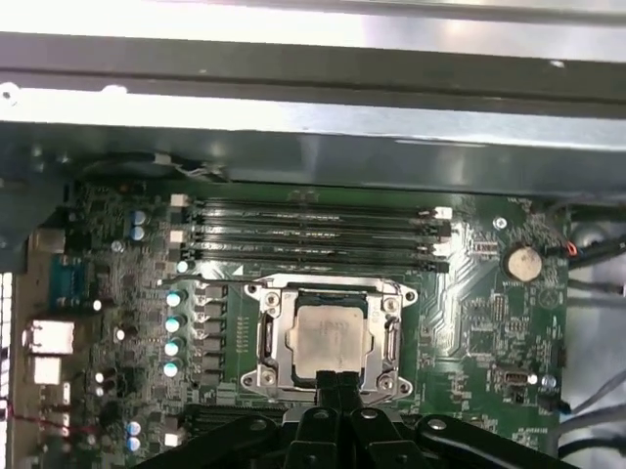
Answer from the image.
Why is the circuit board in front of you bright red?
The circuit board is green, not red.
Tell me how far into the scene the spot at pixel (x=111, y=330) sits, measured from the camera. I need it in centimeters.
around 23.1 centimeters
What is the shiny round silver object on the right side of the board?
It is a coin cell battery.
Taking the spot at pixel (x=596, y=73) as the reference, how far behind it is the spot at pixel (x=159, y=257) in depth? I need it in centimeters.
around 15.0 centimeters
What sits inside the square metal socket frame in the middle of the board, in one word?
Processor
